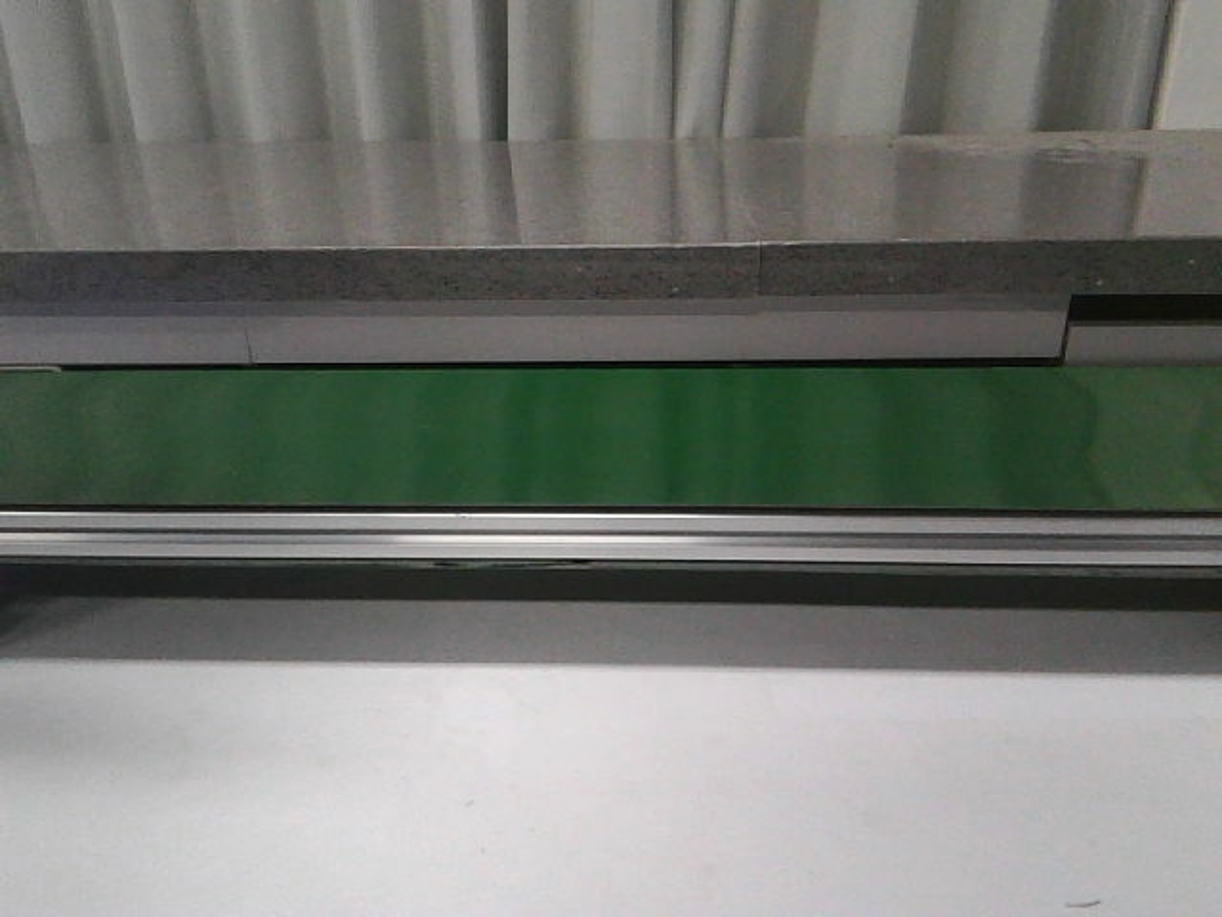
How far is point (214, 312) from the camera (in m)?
0.694
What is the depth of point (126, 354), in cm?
71.0
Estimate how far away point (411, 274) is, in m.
0.656
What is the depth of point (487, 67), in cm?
123.2
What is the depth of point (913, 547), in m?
0.358
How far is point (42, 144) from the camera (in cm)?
127.3
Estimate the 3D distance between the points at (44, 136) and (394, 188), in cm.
47.7
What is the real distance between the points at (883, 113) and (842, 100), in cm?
5.5
